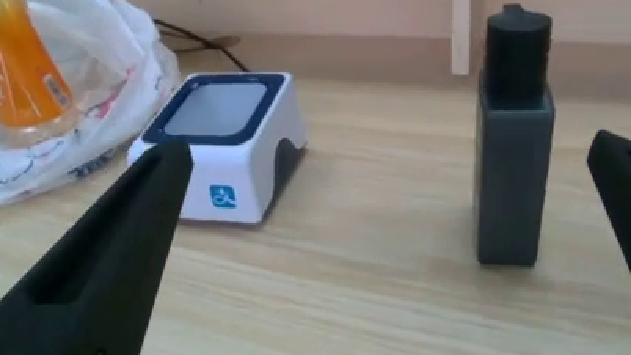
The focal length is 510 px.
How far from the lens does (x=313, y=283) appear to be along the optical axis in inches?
12.16

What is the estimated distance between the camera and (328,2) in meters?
0.633

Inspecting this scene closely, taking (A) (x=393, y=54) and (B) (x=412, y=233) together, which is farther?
(A) (x=393, y=54)

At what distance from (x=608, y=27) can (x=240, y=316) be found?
0.455 meters

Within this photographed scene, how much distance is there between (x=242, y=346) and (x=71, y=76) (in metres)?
0.416

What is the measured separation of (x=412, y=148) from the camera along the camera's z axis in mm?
408

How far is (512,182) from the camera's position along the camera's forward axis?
0.259 m

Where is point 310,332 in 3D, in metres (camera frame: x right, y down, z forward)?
(-0.002, 0.084, 0.281)

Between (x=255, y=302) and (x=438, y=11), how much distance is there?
41.4 cm

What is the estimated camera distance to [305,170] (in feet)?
1.333

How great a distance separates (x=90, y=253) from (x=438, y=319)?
0.217m

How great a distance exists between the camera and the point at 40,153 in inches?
16.78

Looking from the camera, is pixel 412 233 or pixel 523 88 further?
pixel 412 233

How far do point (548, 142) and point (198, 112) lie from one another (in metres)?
0.245

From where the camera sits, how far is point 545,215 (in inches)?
12.50

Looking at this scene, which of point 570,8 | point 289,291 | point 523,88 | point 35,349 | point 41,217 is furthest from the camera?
point 570,8

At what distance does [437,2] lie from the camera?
568 millimetres

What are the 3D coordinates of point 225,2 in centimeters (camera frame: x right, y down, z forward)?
(-11.9, -23.6, 70.1)

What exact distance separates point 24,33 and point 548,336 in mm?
496

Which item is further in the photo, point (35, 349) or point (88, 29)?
point (88, 29)

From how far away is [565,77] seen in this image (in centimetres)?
45.9

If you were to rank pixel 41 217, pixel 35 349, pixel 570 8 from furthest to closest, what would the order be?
pixel 570 8 > pixel 41 217 > pixel 35 349

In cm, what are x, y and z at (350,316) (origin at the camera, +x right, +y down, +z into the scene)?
(2.1, 7.7, 28.4)
